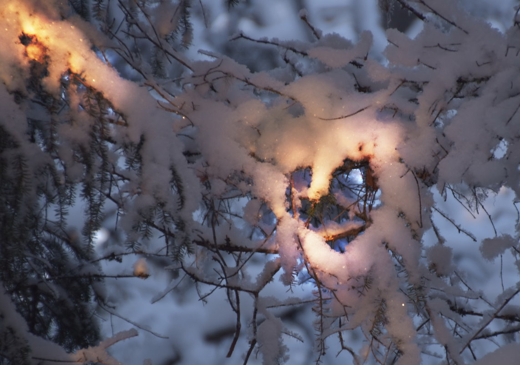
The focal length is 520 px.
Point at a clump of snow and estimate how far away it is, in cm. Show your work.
Location: (497, 245)
Edge pixels: (480, 252), (517, 239)
Apparent size = √((517 − 480)² + (252 − 239)²) = 39 px
True size ≈ 7.5 cm
Depth = focal length × true size / apparent size = 520 × 7.5 / 39 = 100.0 cm
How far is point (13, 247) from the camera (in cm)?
93.8
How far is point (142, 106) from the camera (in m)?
0.92
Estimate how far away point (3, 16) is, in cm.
86.7
